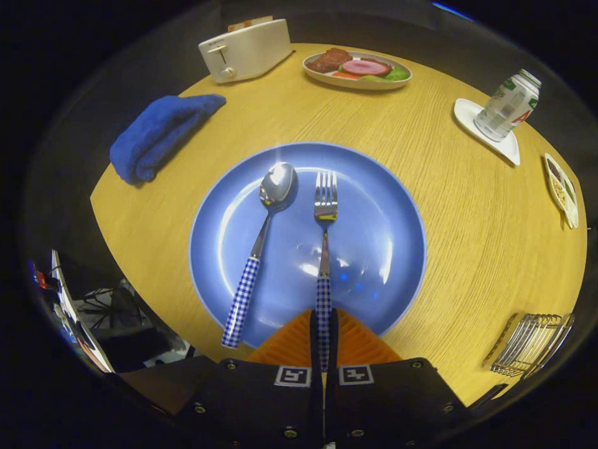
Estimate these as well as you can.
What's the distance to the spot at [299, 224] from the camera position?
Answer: Maybe 0.190 meters.
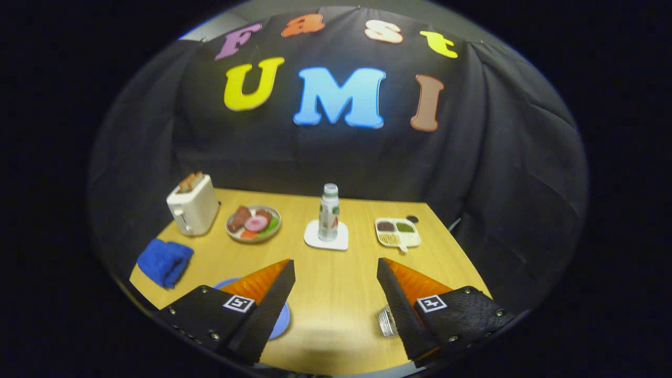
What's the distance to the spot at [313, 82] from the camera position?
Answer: Maybe 0.518 meters.
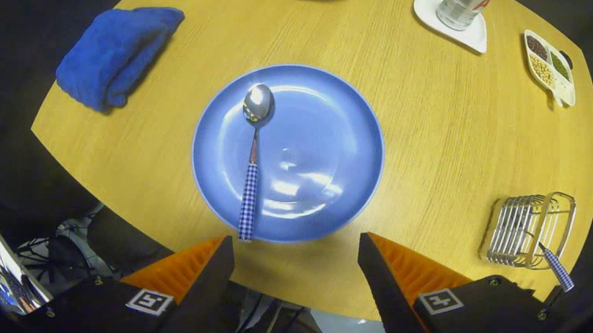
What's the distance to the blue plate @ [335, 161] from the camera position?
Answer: Maybe 0.284 meters.
